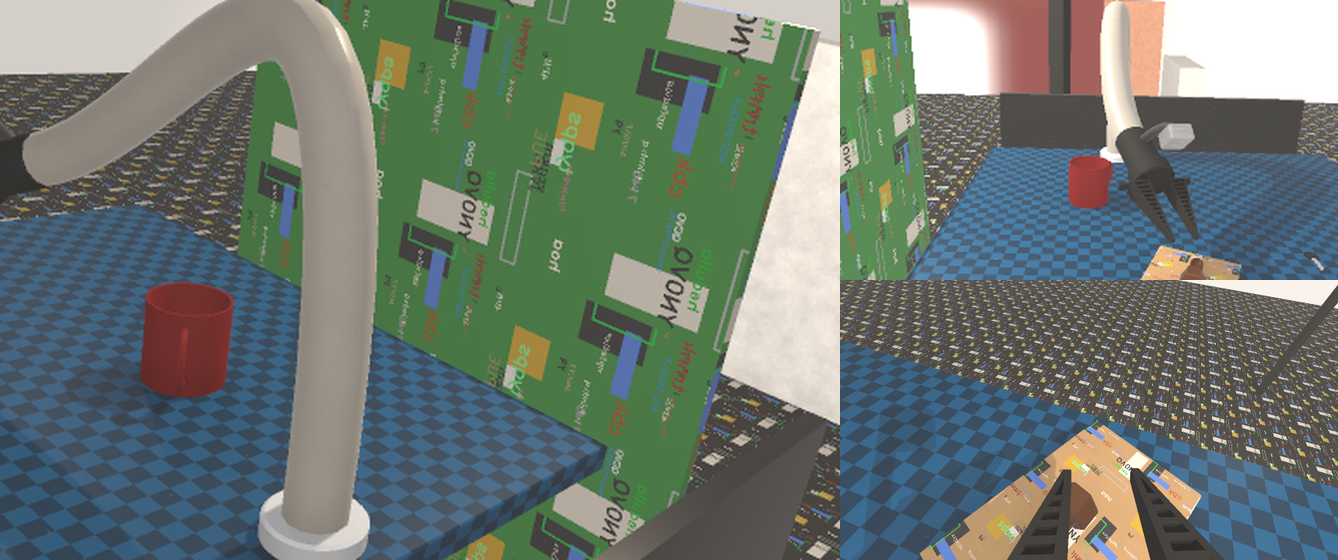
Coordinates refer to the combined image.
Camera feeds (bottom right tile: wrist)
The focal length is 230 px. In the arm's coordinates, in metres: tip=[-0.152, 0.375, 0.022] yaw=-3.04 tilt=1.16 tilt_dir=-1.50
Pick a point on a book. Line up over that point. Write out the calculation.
Book: at (1093, 472)
Where the gripper would land if lowered vertically: (1092, 514)
Offset right in the picture ≈ 0.006 m
Offset up in the picture ≈ 0.048 m
Picture right, in the arm's axes = (cos(yaw), sin(yaw)) = (cos(-3.04), sin(-3.04)) = (-0.995, -0.101)
Picture up, in the arm's axes = (-sin(yaw), cos(yaw)) = (0.101, -0.995)
Move = offset right × picture right + offset up × picture up = 0.006 × (-0.995, -0.101) + 0.048 × (0.101, -0.995) = (-0.001, -0.048) m
Goal = tip + move = (-0.152, 0.375) + (-0.001, -0.048) = (-0.153, 0.327) m
Length of the move = √((-0.001)² + (-0.048)²) = 0.048 m
Lined up to begin with (within 0.02 m)? 0.048 ≥ 0.02, so no
